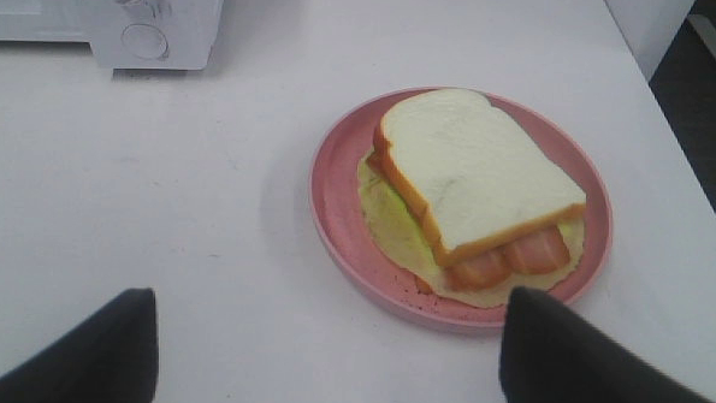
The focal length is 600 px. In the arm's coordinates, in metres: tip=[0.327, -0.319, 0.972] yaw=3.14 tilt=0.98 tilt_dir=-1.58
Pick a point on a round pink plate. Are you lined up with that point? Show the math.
Round pink plate: pixel (337, 205)
Spot straight below the gripper: below the picture
Gap right in the picture ≈ 0.013 m
Gap up in the picture ≈ 0.192 m
Picture right, in the arm's axes = (cos(yaw), sin(yaw)) = (cos(3.14), sin(3.14)) = (-1.000, 0.002)
Picture up, in the arm's axes = (-sin(yaw), cos(yaw)) = (-0.002, -1.000)
Move = gap right × picture right + gap up × picture up = 0.013 × (-1.000, 0.002) + 0.192 × (-0.002, -1.000) = (-0.013, -0.192) m
Target = tip + move = (0.327, -0.319) + (-0.013, -0.192) = (0.314, -0.511) m
Distance to move = √((-0.013)² + (-0.192)²) = 0.192 m
Lined up (within 0.02 m)? 0.192 ≥ 0.02, so no
